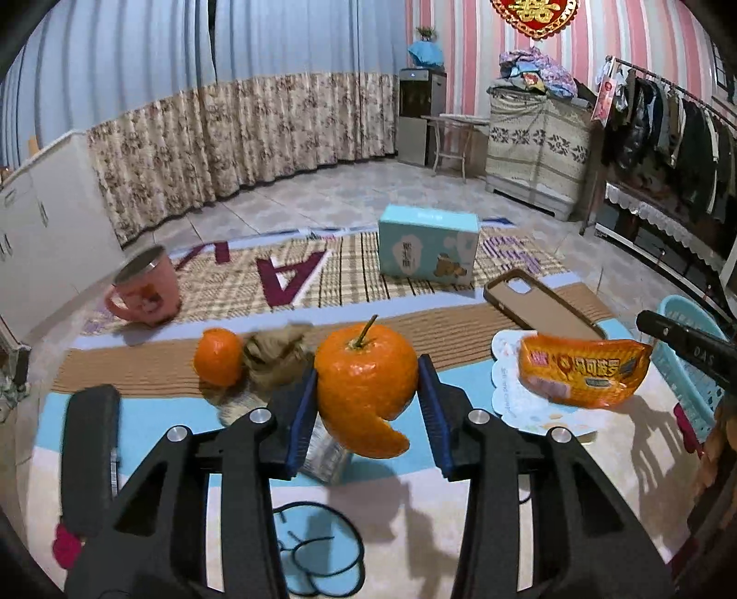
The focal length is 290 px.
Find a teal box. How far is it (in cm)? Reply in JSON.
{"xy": [428, 244], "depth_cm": 29.9}
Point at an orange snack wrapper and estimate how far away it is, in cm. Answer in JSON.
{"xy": [579, 373], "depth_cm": 18.3}
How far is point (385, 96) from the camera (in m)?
2.40
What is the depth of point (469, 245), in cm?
28.6
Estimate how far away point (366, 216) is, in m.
1.64
